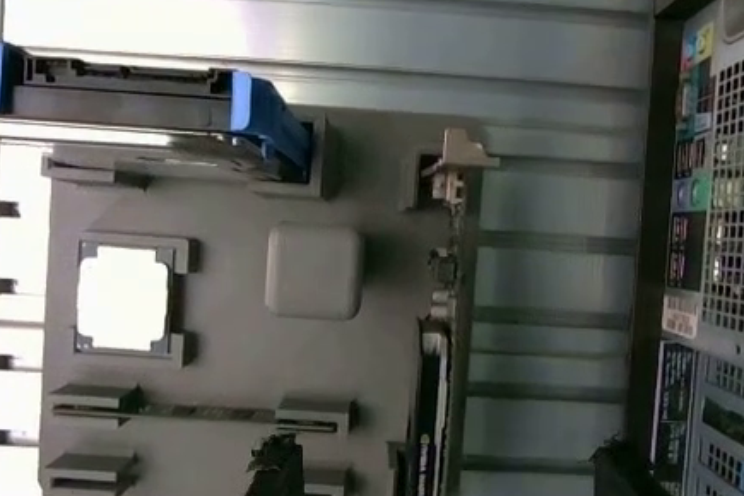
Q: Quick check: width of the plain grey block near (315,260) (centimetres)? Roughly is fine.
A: 3 cm
